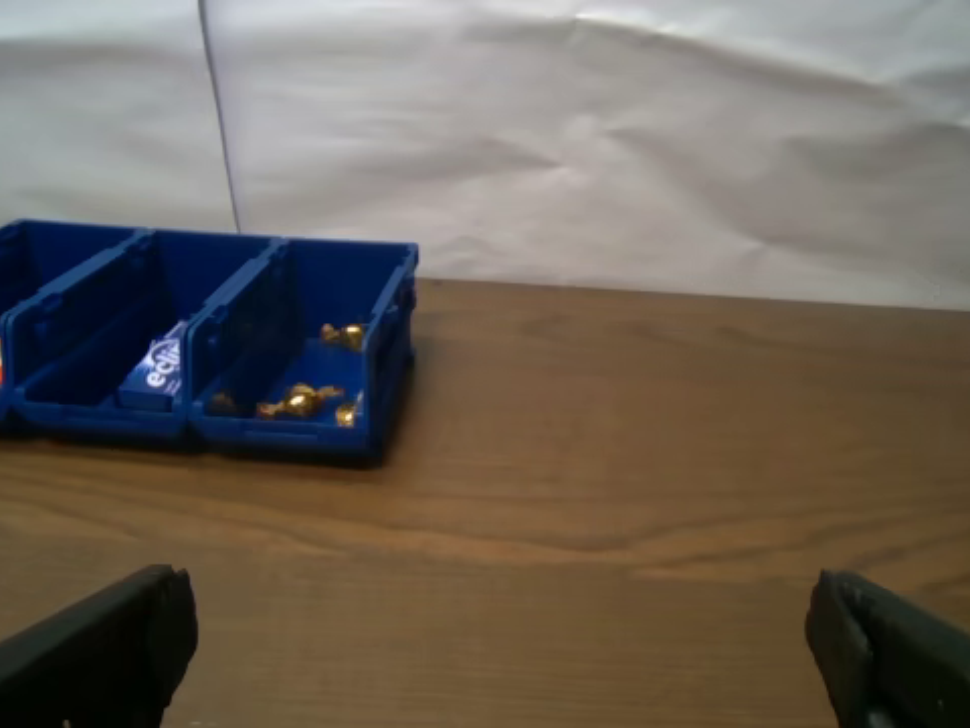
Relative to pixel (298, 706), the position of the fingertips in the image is higher.
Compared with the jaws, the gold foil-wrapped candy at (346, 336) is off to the left.
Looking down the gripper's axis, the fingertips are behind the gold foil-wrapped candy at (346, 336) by 38 cm.
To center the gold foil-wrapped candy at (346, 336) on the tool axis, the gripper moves 13 cm left and 14 cm down.
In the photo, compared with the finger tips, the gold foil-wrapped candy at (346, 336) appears higher.
